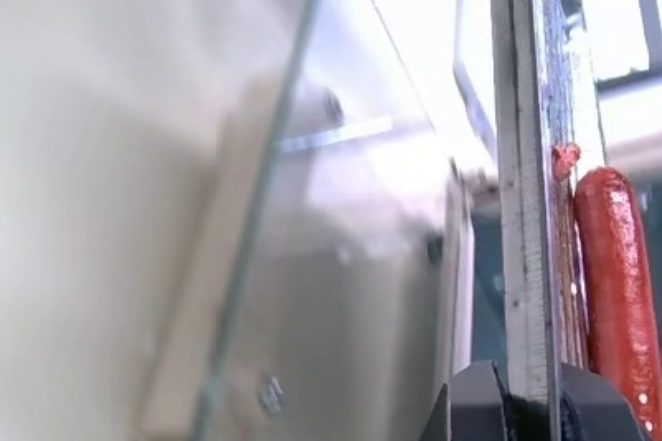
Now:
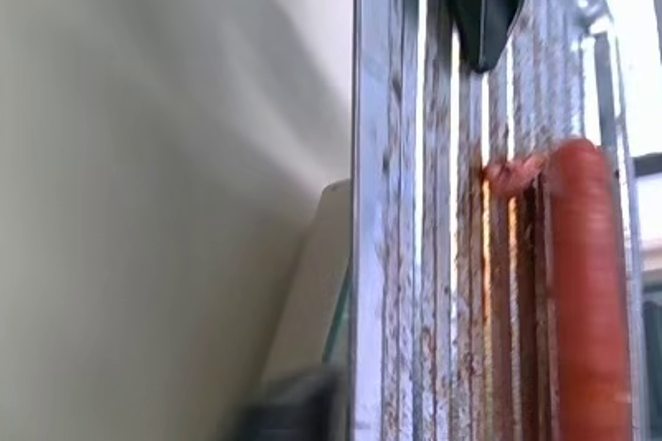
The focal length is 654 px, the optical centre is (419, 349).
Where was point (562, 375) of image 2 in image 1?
moved
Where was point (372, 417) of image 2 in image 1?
moved
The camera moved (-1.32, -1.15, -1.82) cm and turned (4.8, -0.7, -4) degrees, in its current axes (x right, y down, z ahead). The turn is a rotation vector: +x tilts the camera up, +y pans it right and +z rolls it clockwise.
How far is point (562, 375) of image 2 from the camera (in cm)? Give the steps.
Match in image 1: it moved, so can't triangulate
Depth ~ 16.9 cm
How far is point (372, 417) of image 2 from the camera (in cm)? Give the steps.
Match in image 1: it moved, so can't triangulate
Depth ~ 10.7 cm
